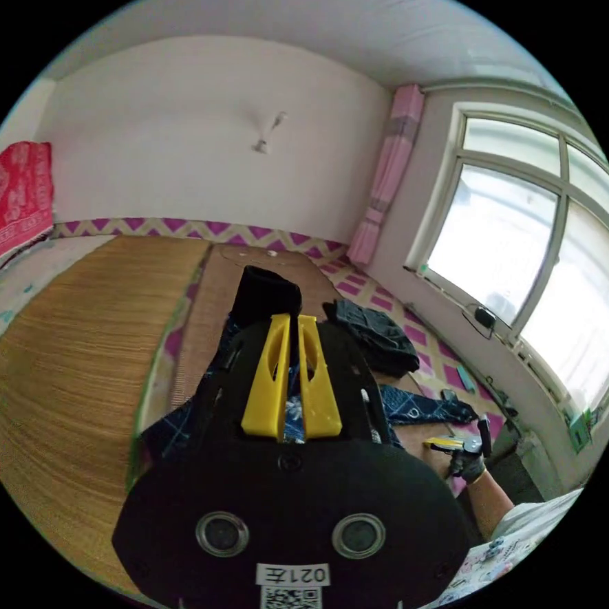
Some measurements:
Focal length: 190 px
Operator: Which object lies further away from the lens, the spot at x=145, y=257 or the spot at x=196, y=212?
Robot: the spot at x=196, y=212
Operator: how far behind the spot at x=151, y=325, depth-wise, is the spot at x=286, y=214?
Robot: around 1.52 meters
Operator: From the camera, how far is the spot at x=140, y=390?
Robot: around 0.47 meters
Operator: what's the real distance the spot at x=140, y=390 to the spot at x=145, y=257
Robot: around 1.27 meters
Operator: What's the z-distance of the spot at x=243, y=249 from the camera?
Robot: around 2.01 meters
